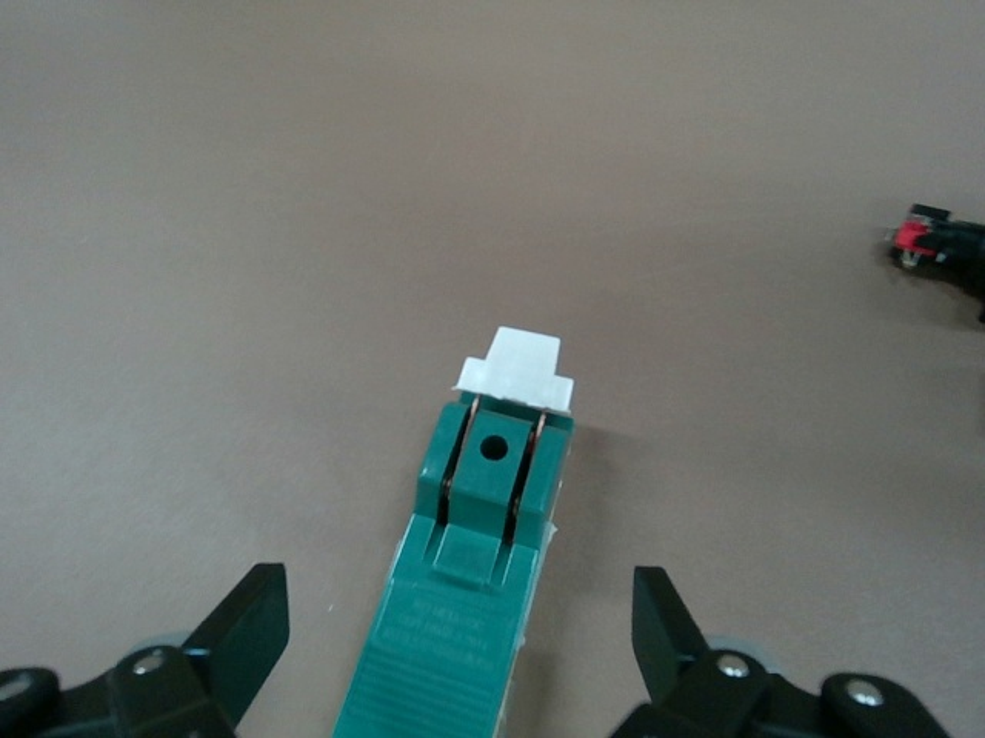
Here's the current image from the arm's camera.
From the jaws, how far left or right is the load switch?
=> 0.2 cm right
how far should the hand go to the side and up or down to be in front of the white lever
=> 1.7 cm right, 6.1 cm up
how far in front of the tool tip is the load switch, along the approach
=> 1.7 cm
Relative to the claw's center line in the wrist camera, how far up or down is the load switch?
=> 0.8 cm down
